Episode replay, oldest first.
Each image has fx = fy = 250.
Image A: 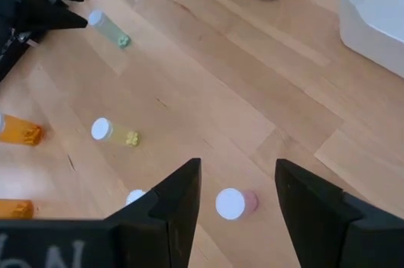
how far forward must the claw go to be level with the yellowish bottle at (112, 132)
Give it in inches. 6.8
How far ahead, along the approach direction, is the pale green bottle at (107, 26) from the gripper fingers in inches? 11.5
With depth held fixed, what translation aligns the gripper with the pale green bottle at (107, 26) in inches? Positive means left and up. 6.4, 2.8
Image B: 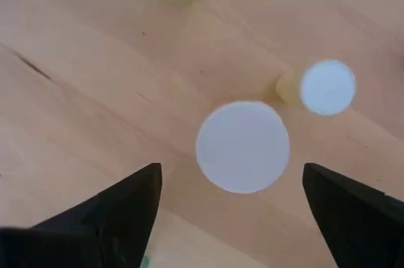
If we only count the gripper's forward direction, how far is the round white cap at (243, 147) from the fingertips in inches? 0.4
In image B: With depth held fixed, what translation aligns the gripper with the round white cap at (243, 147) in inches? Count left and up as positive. -0.2, 0.3
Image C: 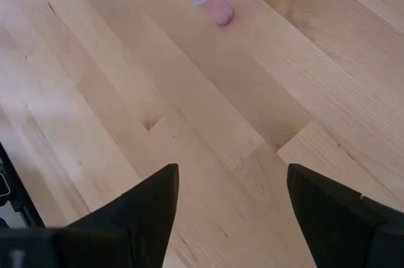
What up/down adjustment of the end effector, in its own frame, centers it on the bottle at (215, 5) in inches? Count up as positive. 3.3
